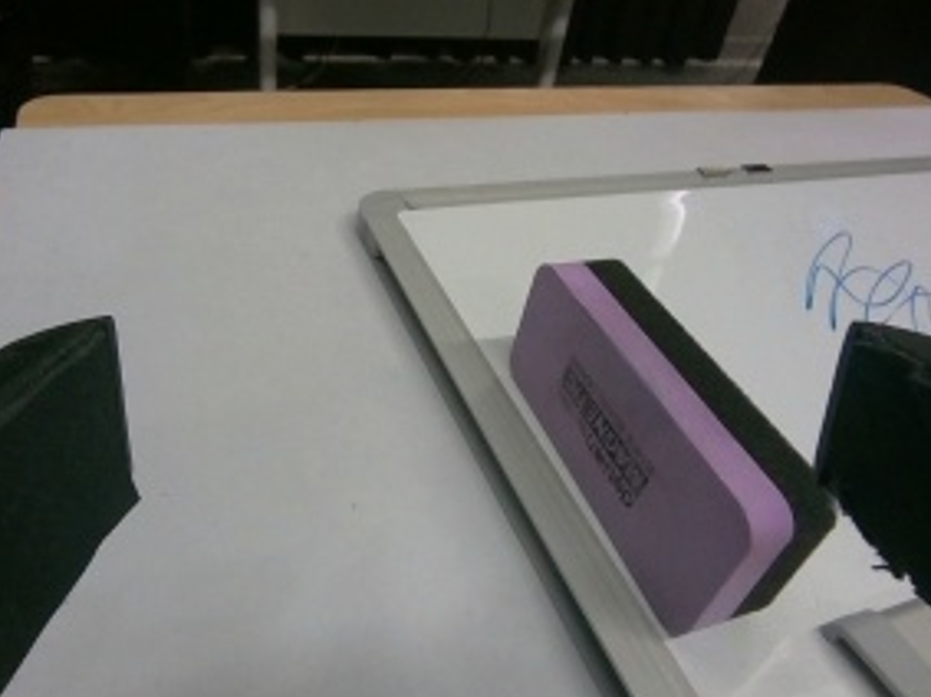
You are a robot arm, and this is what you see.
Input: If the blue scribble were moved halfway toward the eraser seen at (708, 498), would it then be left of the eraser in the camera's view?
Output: no
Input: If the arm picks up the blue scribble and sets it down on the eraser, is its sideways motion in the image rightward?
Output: no
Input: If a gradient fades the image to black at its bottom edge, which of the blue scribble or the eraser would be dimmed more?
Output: the eraser
